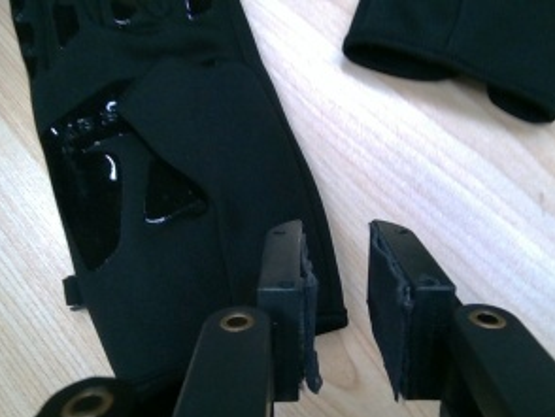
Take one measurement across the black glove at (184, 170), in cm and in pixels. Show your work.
Real size ≈ 9.6 cm
Edge pixels: (56, 196), (297, 148)
Size in the image = √((297 − 56)² + (196 − 148)²) = 246 px
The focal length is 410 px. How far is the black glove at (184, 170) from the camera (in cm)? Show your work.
Distance from the camera = focal length × real size ÷ size in the image = 410 × 9.6 ÷ 246 = 16.0 cm
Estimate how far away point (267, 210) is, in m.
0.158
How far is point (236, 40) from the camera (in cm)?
17.7
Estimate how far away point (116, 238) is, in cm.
15.5
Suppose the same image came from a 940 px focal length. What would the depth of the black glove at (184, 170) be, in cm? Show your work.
Distance from the camera = focal length × real size ÷ size in the image = 940 × 9.6 ÷ 246 = 36.7 cm
